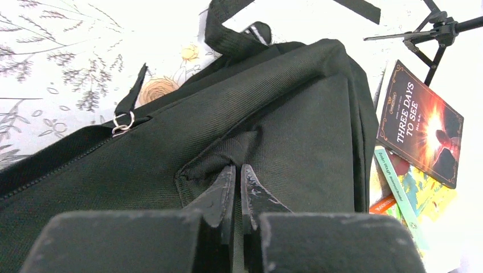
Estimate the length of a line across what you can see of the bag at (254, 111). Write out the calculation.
Real size ≈ 28.6 cm
Opposite edges: (48, 146), (369, 92)
Size in pixels = √((369 - 48)² + (146 - 92)²) = 326 px
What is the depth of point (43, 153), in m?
0.15
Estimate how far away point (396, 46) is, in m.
0.42
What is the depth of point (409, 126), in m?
0.40
